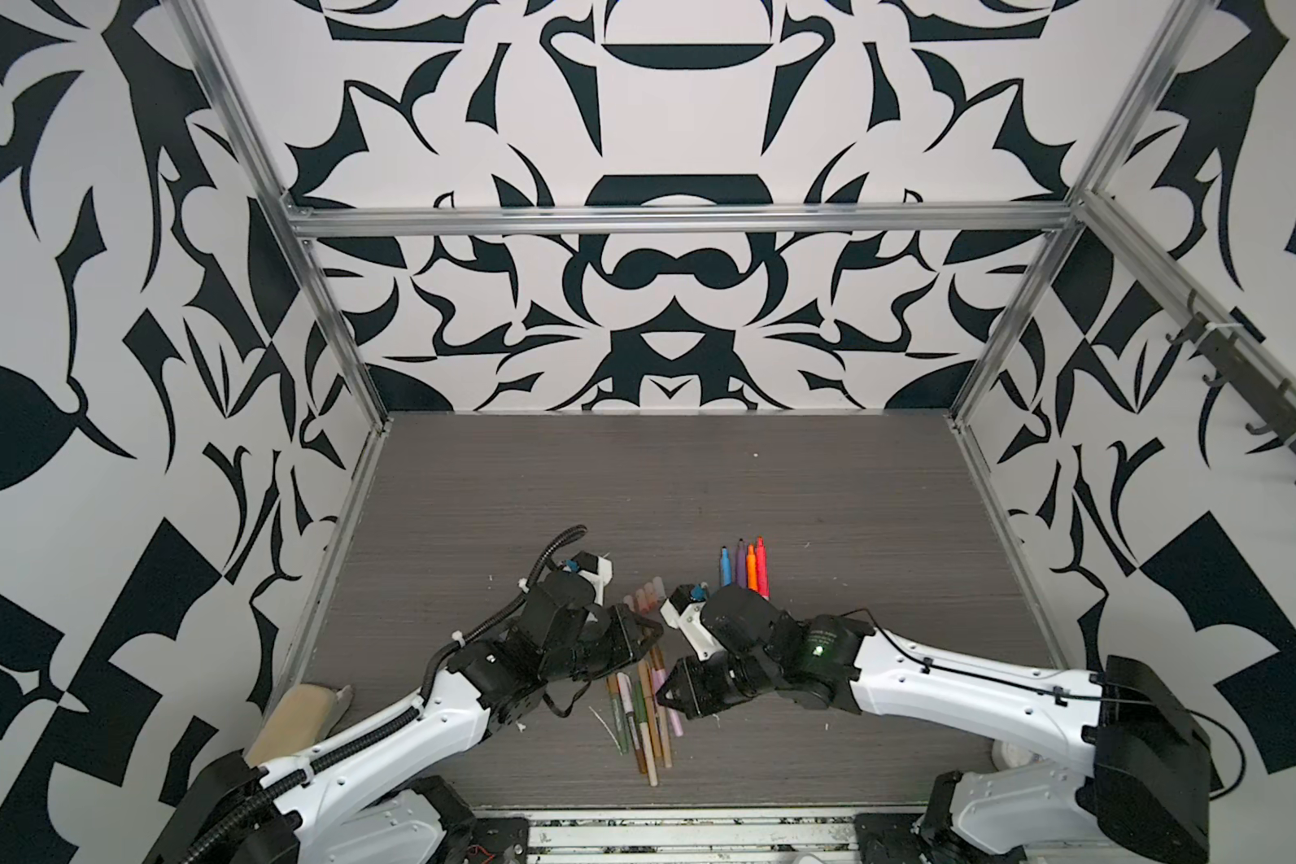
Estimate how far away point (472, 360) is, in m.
1.174
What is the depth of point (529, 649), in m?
0.620
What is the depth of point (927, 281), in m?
1.062
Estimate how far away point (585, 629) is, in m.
0.699
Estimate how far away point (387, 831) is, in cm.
57.6
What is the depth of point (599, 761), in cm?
82.6
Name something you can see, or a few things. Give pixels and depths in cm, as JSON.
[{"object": "green cap beige pen", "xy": [637, 696], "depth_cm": 86.4}]
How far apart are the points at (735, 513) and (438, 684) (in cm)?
64.4
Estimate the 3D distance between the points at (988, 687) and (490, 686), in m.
0.427
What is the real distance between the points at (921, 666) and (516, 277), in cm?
85.7
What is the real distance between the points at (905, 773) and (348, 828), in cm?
66.5
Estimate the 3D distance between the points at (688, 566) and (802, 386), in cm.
46.1
